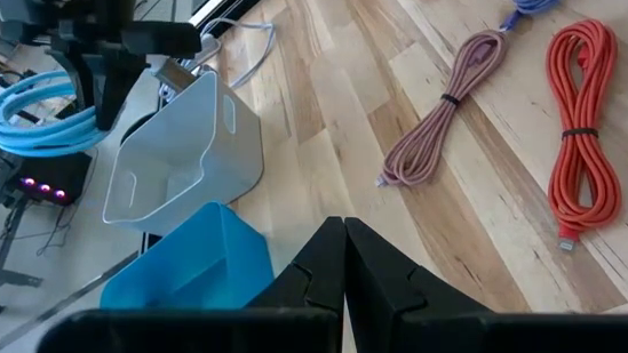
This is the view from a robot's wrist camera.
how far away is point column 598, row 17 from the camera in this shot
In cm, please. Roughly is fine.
27

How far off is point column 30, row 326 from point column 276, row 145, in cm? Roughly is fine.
313

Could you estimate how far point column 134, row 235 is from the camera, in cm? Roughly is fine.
231

